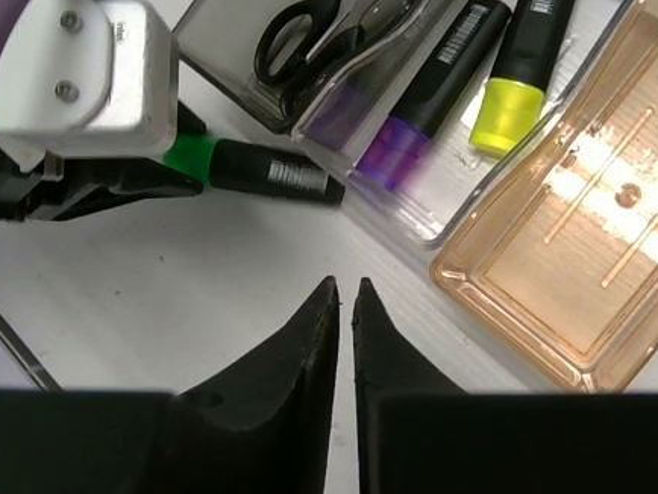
Could you work out how far sideways the hand needs to shift to line up with the purple-ended highlighter @ <451, 65>?
A. 4.2 cm left
B. 4.2 cm right
B
What is the lateral distance, with direction, from the gripper tips to the scissors @ <335, 34> in centimeters?
1.3 cm left
what's the forward distance to the purple-ended highlighter @ <451, 65> from the fingertips along the tool axis
A. 23.7 cm
B. 15.3 cm
B
Range to the scissors @ <335, 34>?
A. 19.1 cm
B. 29.9 cm
B
